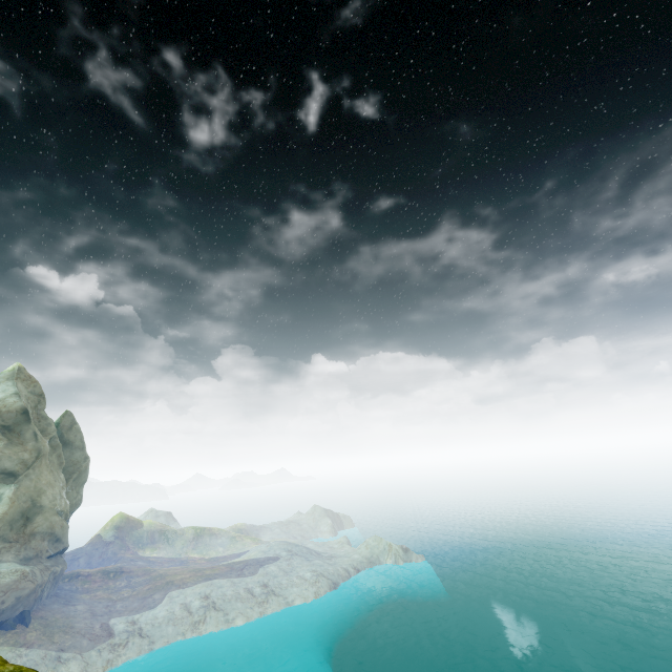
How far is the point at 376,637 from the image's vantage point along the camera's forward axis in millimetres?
46562

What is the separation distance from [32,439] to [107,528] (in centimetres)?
2829

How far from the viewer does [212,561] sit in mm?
58219

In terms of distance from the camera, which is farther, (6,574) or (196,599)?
(196,599)

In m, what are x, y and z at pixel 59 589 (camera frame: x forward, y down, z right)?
(40.72, 30.73, -33.53)

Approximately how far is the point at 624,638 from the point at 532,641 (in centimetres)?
1208

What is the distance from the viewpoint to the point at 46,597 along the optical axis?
36.7 m

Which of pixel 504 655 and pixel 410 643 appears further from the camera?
pixel 410 643

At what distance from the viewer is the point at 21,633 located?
1230 inches

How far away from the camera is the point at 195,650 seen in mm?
35156

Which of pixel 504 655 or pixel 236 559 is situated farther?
pixel 236 559

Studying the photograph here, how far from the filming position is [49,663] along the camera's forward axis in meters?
29.9

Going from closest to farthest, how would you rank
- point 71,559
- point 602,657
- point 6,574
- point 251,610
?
point 6,574
point 251,610
point 602,657
point 71,559

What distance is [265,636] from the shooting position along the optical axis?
37.2 m

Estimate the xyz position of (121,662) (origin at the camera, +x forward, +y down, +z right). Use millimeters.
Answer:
(32344, 31384, -20670)

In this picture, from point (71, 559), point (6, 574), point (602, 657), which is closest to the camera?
point (6, 574)

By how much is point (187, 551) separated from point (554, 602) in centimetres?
6755

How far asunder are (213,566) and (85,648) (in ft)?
65.8

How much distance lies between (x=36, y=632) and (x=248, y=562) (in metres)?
25.7

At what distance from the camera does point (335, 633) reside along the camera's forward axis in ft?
137

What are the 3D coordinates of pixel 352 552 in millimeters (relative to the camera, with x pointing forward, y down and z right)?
(60000, 38719, 2906)

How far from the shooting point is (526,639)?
4847cm

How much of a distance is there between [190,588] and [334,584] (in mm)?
19133
